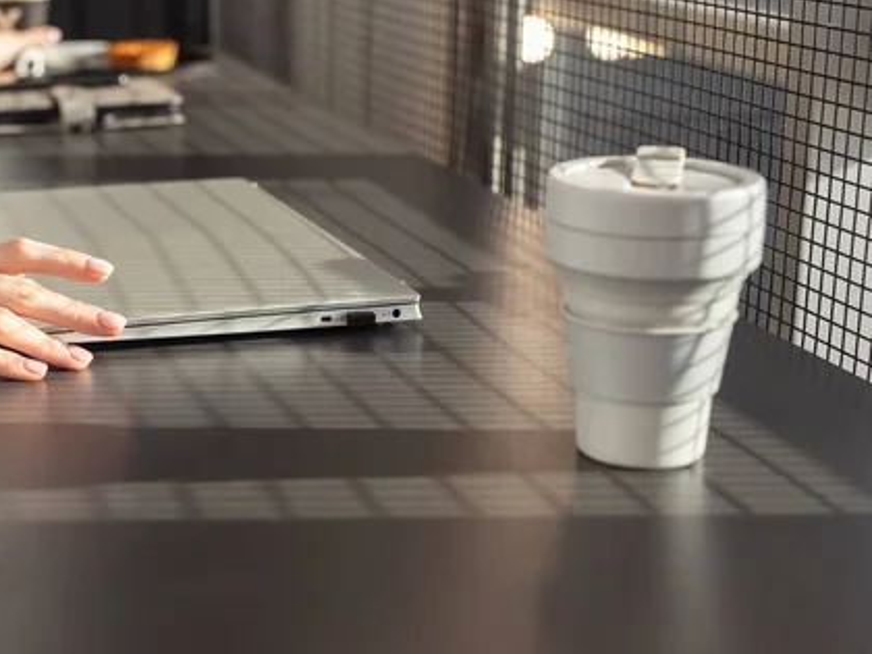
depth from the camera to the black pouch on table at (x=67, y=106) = 6.3 ft.
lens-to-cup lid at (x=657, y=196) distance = 3.5 ft.
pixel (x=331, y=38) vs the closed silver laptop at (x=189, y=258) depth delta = 3.6 ft.
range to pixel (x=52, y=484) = 3.7 ft.
